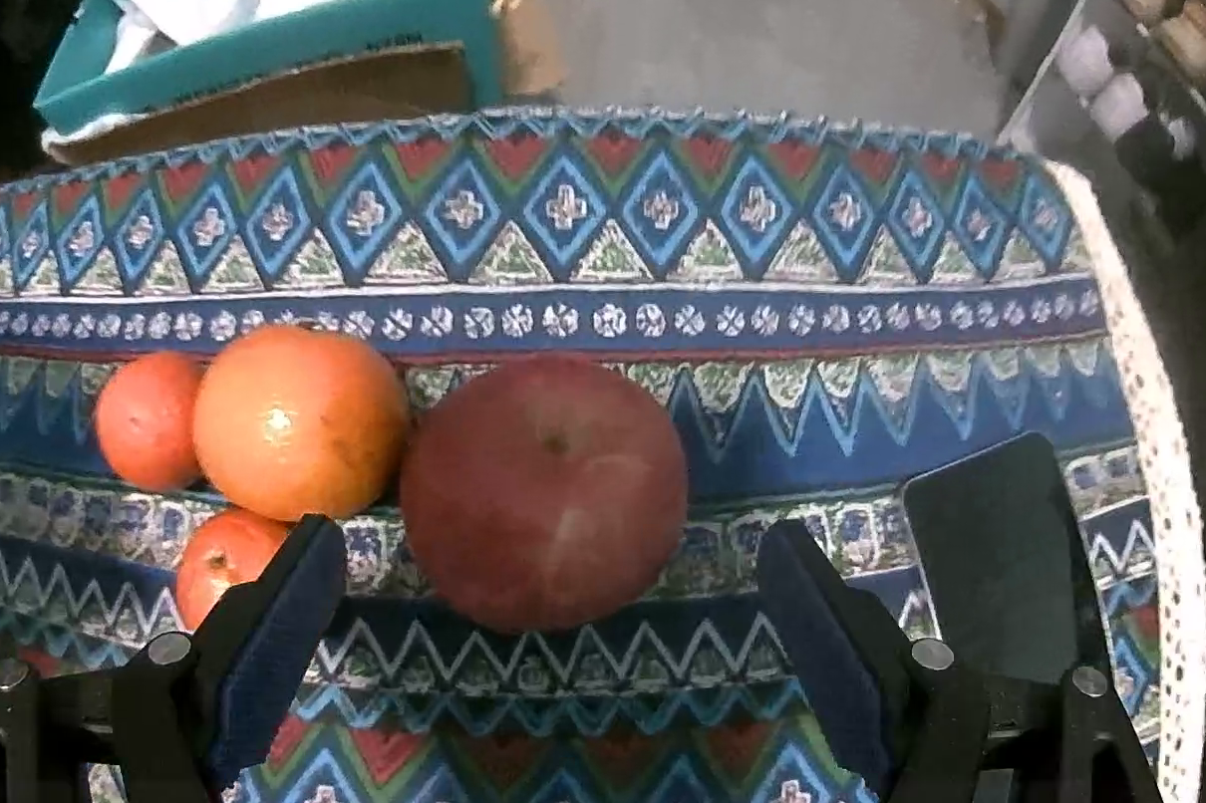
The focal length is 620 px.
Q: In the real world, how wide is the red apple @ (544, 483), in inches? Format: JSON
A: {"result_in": 2.7}
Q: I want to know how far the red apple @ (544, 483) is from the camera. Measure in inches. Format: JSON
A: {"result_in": 5.2}
